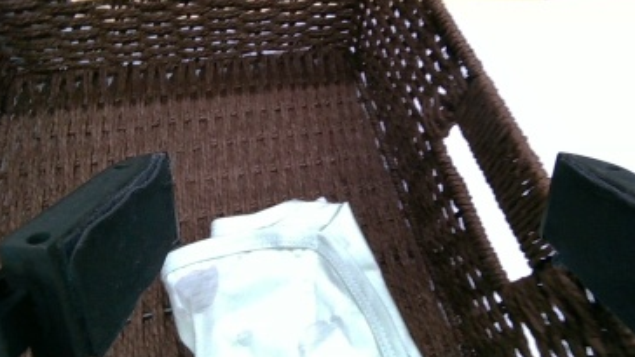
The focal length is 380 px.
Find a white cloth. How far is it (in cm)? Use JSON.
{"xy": [285, 309], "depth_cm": 19.4}
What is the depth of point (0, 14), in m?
0.232
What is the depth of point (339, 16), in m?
0.298
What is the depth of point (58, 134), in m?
0.251
